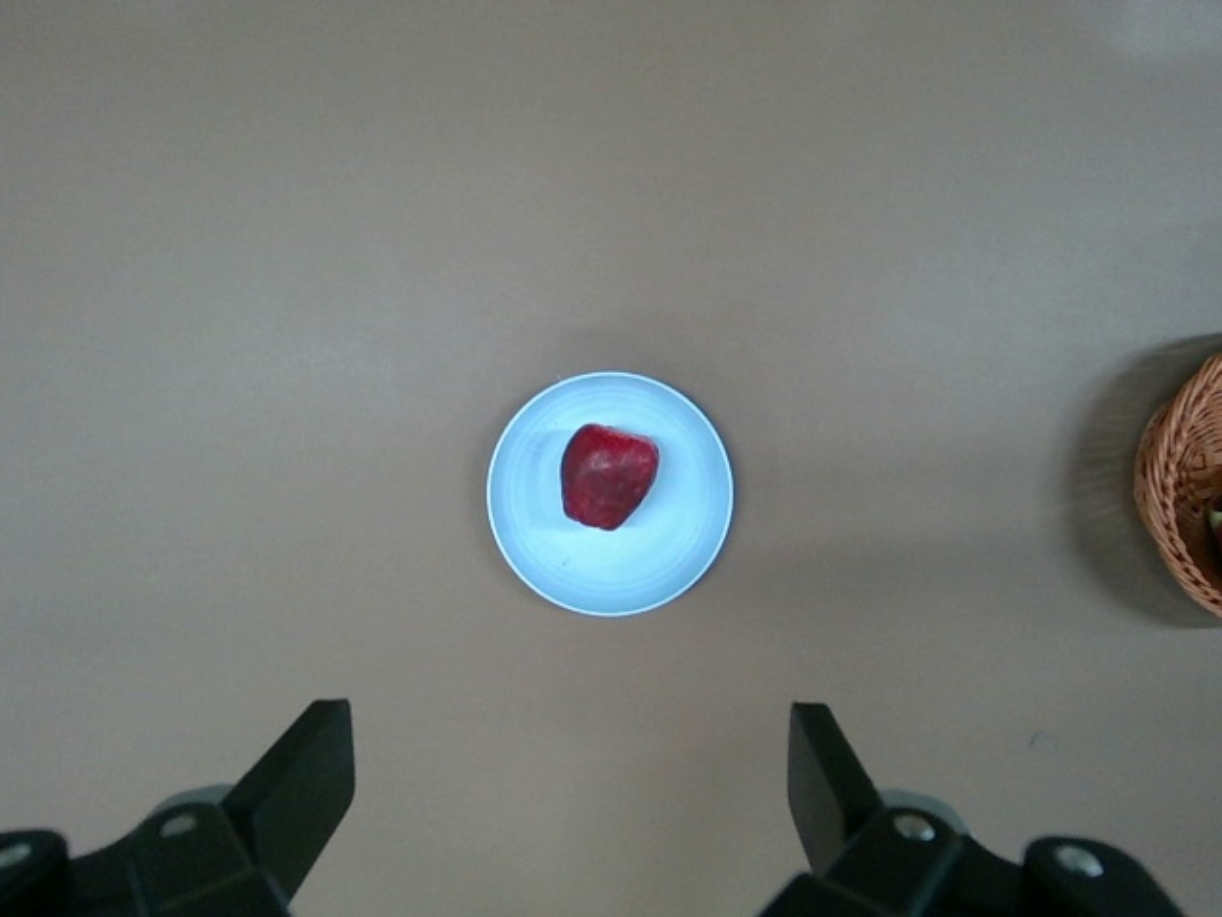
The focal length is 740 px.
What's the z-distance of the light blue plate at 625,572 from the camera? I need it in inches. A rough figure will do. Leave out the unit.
24

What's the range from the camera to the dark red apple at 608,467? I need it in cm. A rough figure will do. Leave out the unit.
55

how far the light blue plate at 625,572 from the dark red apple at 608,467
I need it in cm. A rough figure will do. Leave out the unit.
11

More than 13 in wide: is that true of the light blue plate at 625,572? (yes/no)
no

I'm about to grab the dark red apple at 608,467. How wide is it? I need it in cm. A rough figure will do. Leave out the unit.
7

